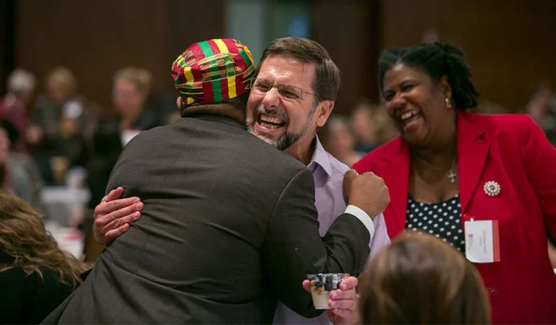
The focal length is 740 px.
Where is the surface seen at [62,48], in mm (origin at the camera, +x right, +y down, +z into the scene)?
(-3698, -1950, 12633)

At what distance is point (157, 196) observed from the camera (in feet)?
6.83

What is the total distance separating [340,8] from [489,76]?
324 centimetres

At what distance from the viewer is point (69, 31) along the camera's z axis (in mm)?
12617

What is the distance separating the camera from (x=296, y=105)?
2424mm

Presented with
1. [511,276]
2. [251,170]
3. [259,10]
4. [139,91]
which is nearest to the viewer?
[251,170]

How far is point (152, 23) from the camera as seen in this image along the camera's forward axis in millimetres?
12648

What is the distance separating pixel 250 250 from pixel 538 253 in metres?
1.40

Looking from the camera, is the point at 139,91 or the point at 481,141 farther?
the point at 139,91

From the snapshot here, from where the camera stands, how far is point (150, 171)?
211 cm

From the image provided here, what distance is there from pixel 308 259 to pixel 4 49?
1152 centimetres

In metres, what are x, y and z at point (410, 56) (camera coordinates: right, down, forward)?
(0.56, -0.44, 3.10)

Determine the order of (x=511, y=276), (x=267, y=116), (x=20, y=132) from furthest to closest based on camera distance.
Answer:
(x=20, y=132)
(x=511, y=276)
(x=267, y=116)

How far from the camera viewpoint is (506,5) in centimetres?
1415

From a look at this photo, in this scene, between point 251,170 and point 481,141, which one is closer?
point 251,170

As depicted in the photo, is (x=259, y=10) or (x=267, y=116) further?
(x=259, y=10)

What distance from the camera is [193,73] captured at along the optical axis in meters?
2.16

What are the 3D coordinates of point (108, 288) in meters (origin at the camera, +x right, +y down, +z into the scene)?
(-0.47, 0.35, 2.03)

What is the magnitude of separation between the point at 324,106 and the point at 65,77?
28.8 feet

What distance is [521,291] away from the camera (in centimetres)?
285

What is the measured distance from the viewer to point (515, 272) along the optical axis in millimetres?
2855

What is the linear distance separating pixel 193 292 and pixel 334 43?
12.1 meters

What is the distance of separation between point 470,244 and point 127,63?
1070 cm
